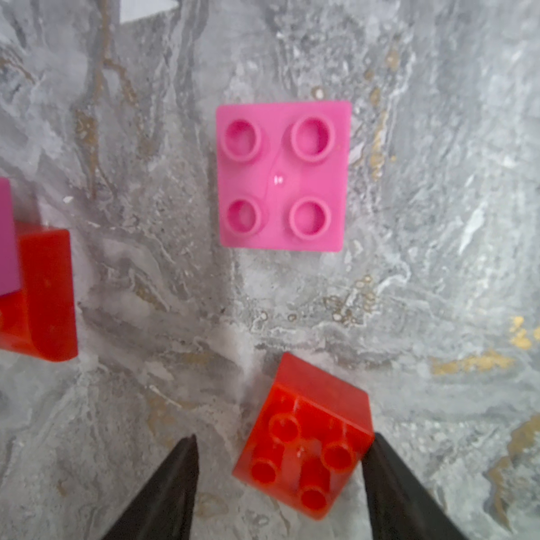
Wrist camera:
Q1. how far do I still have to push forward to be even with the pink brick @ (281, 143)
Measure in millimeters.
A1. Around 12 millimeters forward.

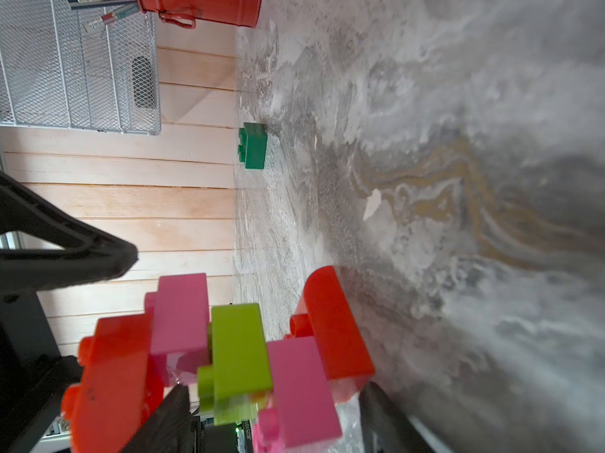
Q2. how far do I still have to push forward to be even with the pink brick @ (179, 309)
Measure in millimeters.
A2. Around 22 millimeters forward.

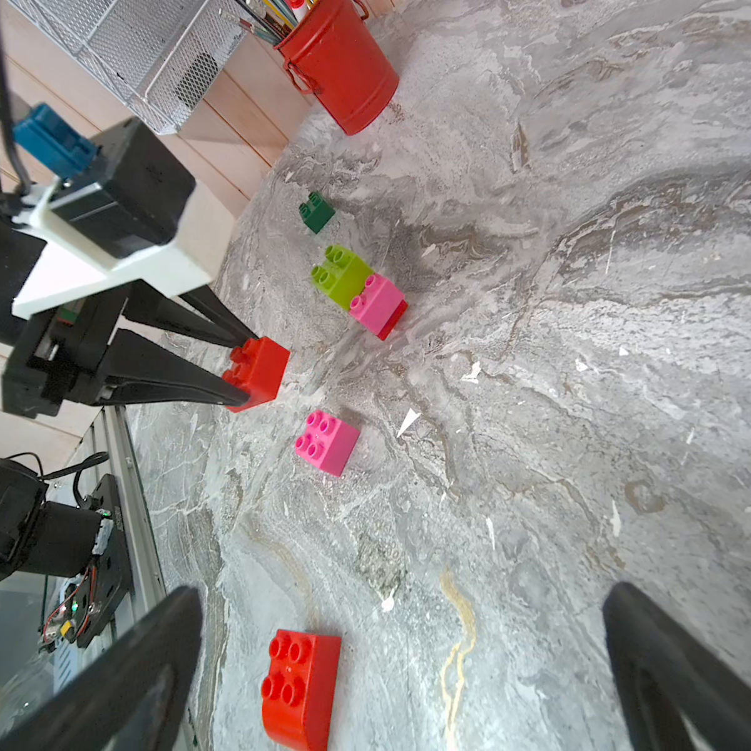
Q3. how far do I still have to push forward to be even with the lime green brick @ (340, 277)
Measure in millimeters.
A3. Around 211 millimeters forward.

